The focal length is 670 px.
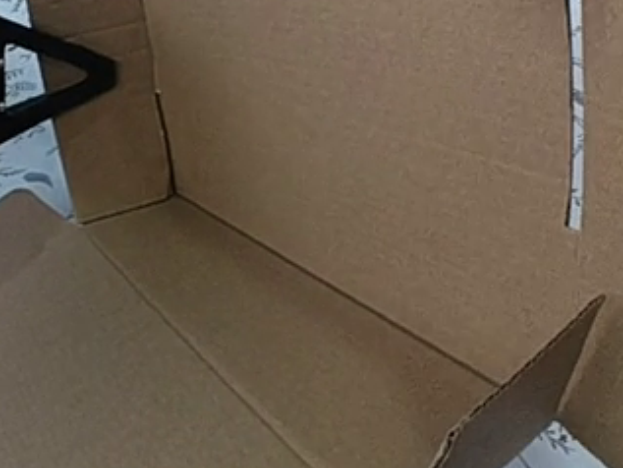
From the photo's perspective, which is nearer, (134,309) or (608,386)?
(608,386)

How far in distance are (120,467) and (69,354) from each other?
0.234 ft

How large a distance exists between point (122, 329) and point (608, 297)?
0.622ft

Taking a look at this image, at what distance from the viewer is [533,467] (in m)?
0.275

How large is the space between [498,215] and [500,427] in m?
0.059

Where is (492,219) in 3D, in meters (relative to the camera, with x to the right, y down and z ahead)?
(0.051, -0.004, 0.185)

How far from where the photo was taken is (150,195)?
0.359 meters

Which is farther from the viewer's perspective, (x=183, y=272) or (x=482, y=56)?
(x=183, y=272)

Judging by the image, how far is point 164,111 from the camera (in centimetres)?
34.6

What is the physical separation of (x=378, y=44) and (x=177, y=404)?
13.7 centimetres

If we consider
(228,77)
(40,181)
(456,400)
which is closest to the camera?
(456,400)

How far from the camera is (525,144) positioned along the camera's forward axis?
165 mm

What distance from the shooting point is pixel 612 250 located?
0.152 meters

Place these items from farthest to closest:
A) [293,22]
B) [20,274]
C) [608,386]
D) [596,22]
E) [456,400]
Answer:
[20,274]
[293,22]
[456,400]
[608,386]
[596,22]

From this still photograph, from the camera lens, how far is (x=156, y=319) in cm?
26.9

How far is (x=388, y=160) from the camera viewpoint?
213mm

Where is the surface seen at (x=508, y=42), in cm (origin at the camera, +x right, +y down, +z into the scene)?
(5.0, -4.6, 15.8)

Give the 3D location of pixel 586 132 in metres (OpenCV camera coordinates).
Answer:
(0.065, -0.022, 0.147)

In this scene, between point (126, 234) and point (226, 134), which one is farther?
point (126, 234)

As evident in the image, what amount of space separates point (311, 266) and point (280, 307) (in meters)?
0.023

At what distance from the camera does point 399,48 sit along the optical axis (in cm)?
19.0

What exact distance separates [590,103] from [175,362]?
172 mm

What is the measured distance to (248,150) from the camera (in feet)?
0.938
